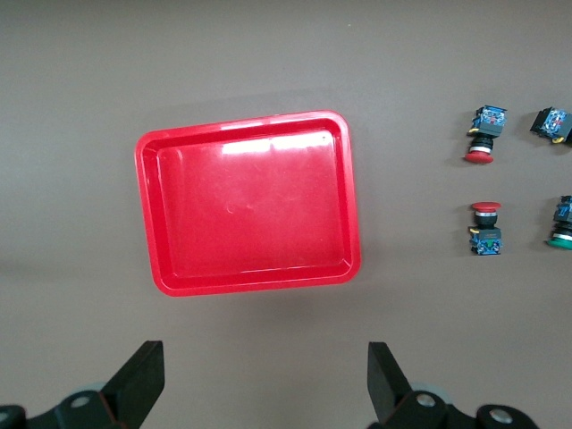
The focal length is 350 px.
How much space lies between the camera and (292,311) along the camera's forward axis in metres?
0.573

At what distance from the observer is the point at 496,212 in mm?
509

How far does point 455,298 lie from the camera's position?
55.3cm

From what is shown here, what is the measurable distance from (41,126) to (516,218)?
0.777 metres

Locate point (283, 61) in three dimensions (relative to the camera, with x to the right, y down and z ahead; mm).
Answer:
(-8, -242, 530)

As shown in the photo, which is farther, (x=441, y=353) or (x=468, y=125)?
(x=441, y=353)

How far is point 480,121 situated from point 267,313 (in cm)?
43.8

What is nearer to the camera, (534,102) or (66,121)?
(534,102)

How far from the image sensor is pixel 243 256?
0.567 meters

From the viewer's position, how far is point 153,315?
59.1cm

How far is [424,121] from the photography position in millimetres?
527

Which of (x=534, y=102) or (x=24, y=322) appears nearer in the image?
(x=534, y=102)

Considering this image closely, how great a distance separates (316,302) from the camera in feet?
1.865

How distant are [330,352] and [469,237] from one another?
0.957ft

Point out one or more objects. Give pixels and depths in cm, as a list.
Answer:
- red tray [248, 203]: 55.7 cm

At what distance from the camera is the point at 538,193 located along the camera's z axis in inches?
20.76

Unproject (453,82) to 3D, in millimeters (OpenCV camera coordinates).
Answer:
(248, -205, 518)

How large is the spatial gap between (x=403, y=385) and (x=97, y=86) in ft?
2.034
